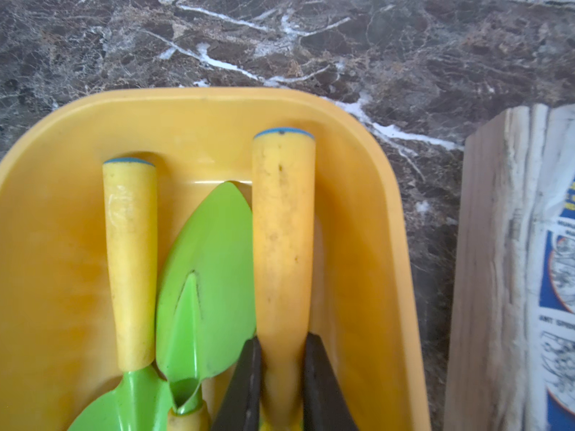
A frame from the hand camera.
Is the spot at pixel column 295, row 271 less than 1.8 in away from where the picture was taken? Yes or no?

No.

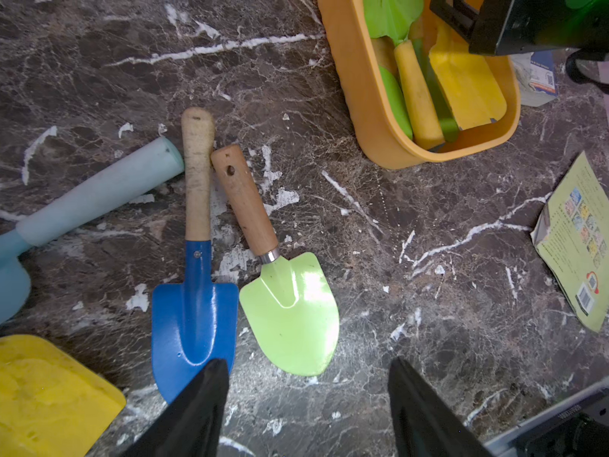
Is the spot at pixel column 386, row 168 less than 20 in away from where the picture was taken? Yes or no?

Yes.

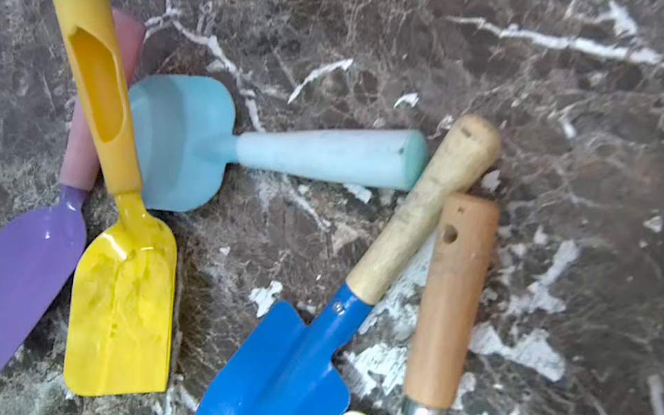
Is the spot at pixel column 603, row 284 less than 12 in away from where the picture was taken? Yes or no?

Yes.

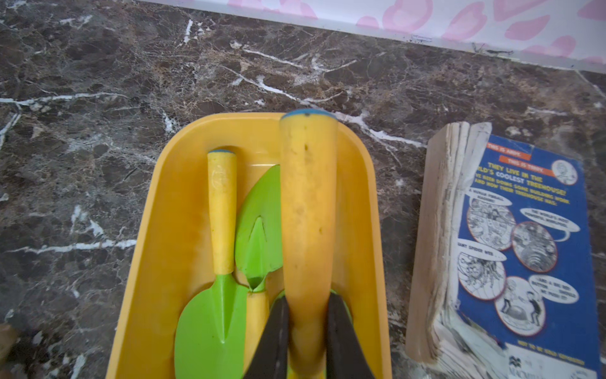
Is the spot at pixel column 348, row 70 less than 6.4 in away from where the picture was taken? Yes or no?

No.

